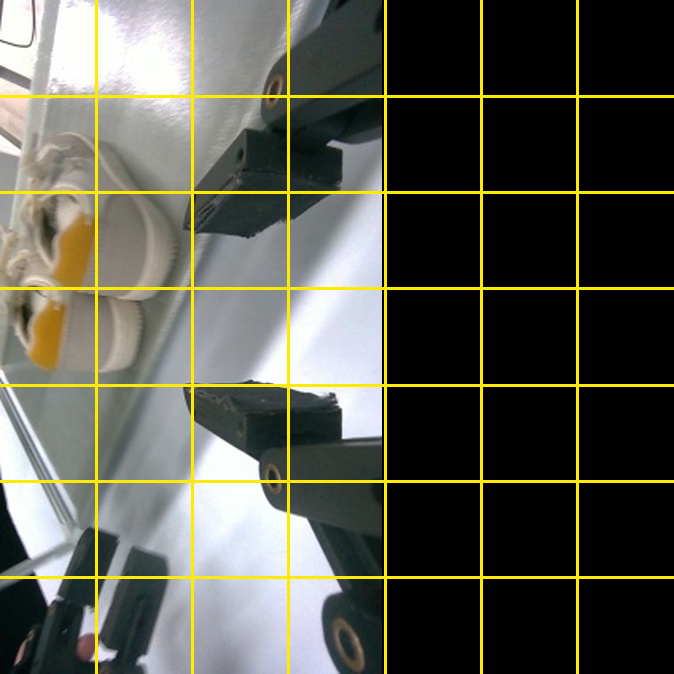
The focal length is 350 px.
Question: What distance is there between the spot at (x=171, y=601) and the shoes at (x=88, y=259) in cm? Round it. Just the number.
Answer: 25

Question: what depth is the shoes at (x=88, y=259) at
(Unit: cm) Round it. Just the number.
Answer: 19

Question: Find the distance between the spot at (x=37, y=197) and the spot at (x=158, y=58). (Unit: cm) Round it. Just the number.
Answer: 11

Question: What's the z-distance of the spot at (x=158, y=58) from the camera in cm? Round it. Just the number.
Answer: 21

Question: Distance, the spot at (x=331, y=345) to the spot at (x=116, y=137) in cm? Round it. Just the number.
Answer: 21

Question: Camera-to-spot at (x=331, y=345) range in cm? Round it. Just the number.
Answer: 16

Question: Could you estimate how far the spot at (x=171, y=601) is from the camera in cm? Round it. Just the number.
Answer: 25

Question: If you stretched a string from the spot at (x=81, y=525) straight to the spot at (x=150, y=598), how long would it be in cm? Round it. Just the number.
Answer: 19

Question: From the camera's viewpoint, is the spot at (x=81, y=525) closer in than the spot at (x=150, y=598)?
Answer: No

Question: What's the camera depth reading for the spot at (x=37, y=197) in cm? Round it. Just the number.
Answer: 21

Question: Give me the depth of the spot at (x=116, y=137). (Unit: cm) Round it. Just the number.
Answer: 24

